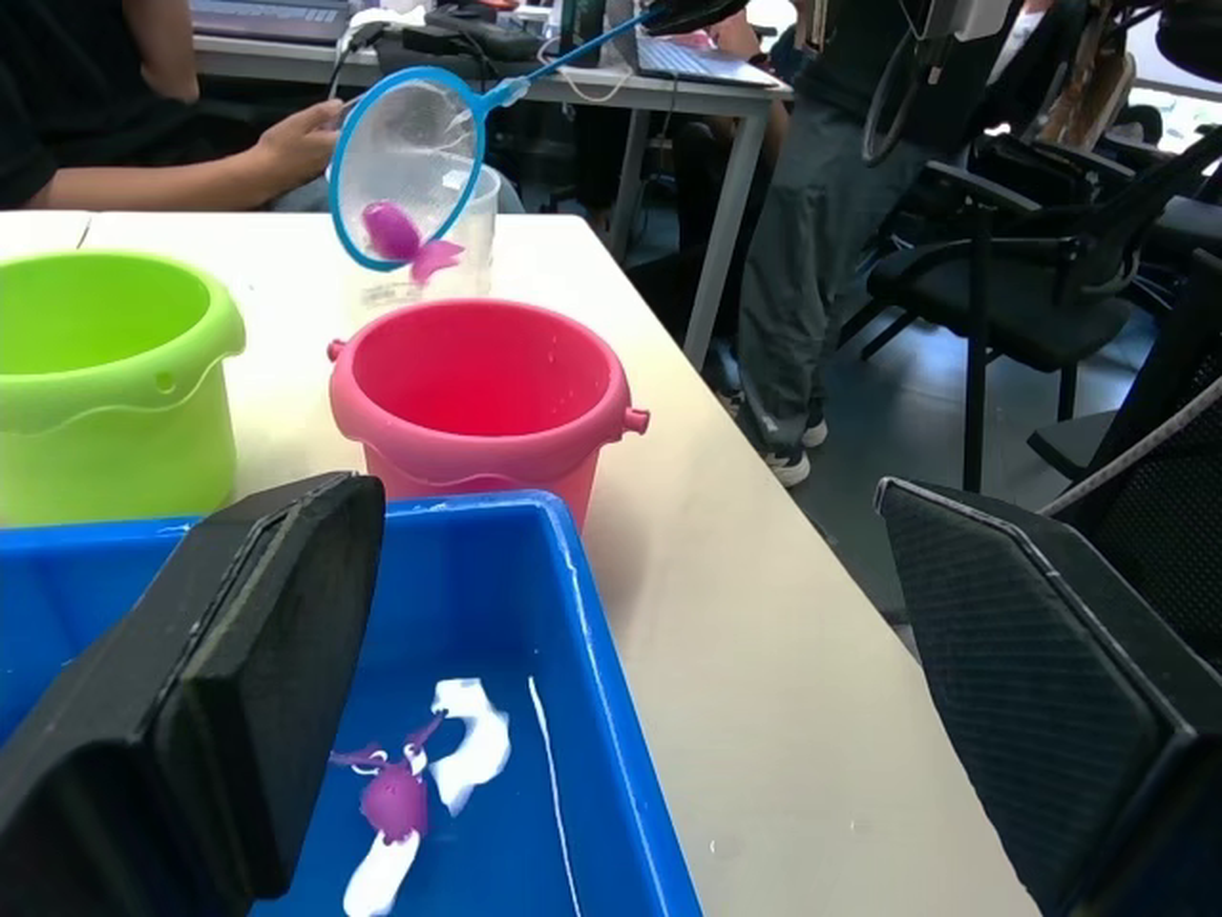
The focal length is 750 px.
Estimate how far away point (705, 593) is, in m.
0.325
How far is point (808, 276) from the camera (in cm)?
124.4
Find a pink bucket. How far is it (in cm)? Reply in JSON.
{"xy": [468, 409], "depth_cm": 32.8}
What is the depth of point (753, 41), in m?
1.265
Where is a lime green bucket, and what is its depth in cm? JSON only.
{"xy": [125, 457], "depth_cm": 27.0}
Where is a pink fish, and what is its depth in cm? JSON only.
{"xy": [392, 230], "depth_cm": 31.0}
